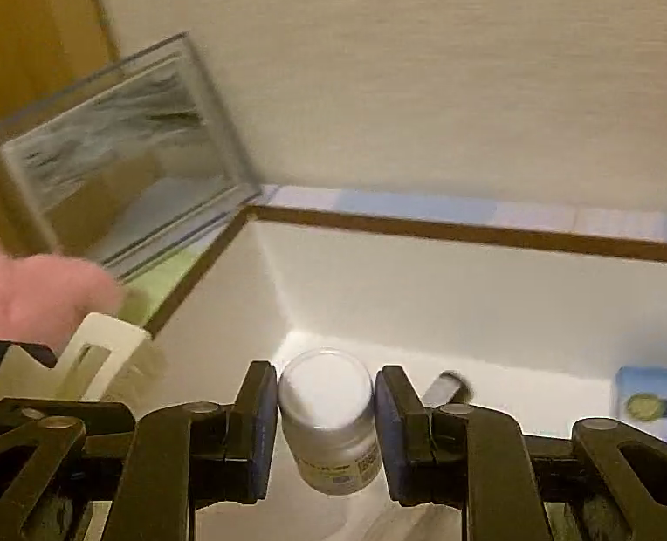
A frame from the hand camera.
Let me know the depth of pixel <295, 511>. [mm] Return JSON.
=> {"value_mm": 367}
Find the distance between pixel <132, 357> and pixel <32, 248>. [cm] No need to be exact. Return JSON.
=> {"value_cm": 35}
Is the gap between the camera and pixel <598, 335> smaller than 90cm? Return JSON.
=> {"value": true}
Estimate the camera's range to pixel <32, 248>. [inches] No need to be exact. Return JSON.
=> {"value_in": 20}
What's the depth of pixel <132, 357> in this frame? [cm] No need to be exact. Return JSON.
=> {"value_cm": 23}
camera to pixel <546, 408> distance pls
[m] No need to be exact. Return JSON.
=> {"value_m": 0.39}
